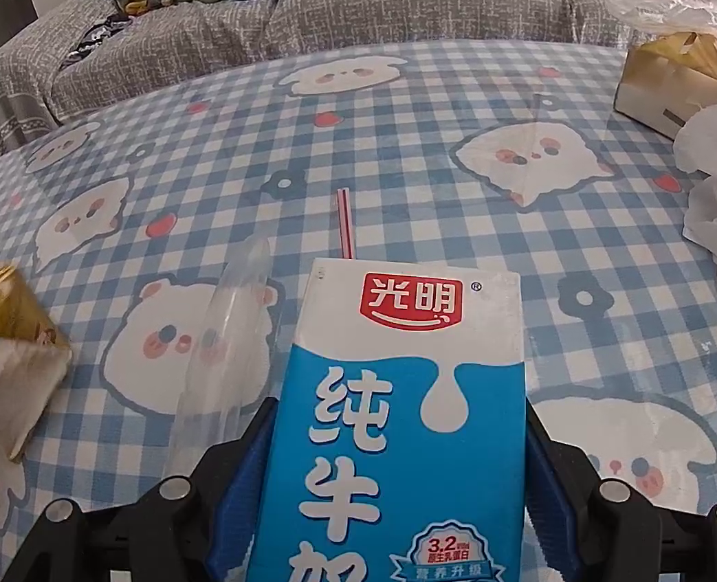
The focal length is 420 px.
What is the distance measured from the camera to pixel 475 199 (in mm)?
232

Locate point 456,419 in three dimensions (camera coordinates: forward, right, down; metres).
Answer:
(0.098, 0.023, 0.031)

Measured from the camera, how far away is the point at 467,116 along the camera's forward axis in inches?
11.26

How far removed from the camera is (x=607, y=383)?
157mm

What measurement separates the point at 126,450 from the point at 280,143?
22.3 centimetres

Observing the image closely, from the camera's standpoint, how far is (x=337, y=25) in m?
0.77

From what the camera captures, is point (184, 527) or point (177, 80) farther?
point (177, 80)

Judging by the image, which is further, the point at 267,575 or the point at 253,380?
the point at 253,380

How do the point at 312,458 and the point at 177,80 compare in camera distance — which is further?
the point at 177,80

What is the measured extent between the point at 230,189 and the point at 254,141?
5.5cm

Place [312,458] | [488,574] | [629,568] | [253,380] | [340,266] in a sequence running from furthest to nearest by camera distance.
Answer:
[253,380], [340,266], [312,458], [488,574], [629,568]

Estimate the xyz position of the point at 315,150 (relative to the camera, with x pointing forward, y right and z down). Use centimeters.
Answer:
(27.9, -3.0, -9.6)

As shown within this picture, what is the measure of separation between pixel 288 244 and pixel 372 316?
124mm

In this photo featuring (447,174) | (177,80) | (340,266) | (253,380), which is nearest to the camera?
(340,266)

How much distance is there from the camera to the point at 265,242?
232 mm

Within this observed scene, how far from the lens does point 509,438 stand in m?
0.09

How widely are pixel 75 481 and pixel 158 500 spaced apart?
147 mm

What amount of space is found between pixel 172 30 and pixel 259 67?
0.61m

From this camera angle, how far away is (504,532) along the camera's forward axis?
3.13 inches

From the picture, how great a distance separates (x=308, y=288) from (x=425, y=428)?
0.172 feet

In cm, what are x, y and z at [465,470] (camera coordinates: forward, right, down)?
(9.0, 2.4, 4.2)

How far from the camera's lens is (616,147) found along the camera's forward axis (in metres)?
0.25

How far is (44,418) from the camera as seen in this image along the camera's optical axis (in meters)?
0.18
